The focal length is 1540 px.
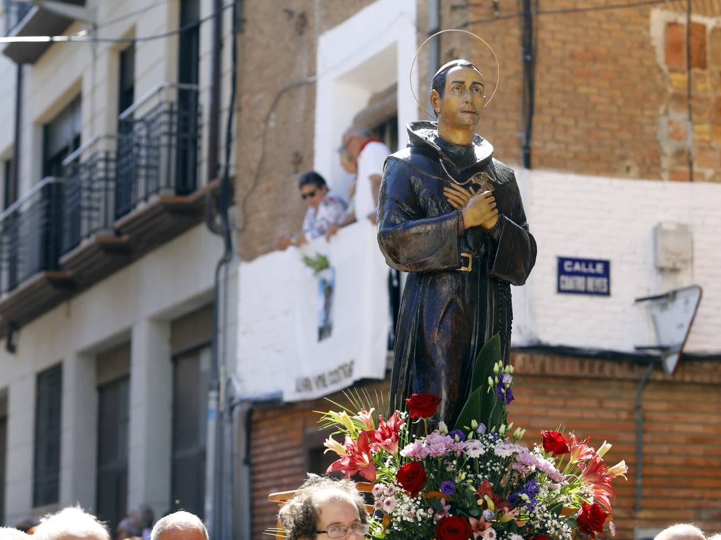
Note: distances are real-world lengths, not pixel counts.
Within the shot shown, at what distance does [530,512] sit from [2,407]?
2021 centimetres

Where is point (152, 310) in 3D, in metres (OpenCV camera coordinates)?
(-2.42, 0.47, 17.84)

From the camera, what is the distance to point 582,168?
495 inches

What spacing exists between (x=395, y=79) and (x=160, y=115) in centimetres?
380

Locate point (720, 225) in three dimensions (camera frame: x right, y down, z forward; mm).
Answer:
(3009, -370, 12860)

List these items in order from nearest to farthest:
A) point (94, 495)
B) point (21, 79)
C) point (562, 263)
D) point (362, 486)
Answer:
point (362, 486)
point (562, 263)
point (94, 495)
point (21, 79)

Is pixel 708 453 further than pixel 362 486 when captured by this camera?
Yes

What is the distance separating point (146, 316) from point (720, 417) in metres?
7.57

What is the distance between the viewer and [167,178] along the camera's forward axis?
16984 millimetres

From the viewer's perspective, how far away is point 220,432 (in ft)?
50.9

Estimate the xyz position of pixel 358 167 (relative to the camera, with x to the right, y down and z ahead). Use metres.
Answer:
(-0.02, -0.86, 12.82)

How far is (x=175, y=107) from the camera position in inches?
678

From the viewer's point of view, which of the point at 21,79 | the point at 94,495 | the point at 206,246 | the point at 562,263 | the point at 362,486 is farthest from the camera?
the point at 21,79

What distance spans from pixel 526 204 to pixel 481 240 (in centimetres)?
672

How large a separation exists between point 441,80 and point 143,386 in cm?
1259

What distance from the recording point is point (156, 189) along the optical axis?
1691 cm

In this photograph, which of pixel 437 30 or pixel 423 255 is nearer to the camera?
pixel 423 255

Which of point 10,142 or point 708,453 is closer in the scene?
point 708,453

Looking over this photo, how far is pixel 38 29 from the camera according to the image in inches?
845

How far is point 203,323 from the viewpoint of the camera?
1703cm

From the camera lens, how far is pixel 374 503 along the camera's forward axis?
5.41 meters

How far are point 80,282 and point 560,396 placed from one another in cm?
937

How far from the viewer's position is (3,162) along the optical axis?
24.6m
